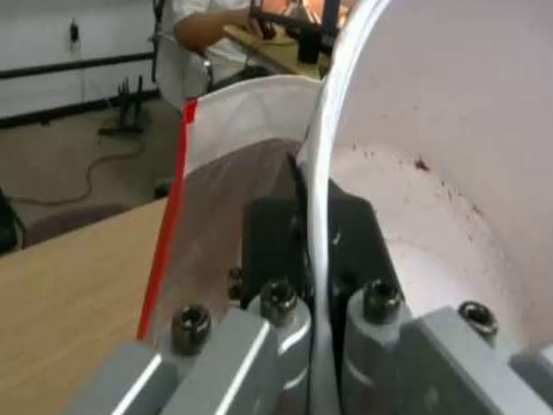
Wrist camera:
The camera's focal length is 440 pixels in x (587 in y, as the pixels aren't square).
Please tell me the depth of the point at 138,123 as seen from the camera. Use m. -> about 2.92m
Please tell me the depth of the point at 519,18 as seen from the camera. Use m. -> about 0.22m
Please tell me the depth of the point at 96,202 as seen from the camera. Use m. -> about 2.21m
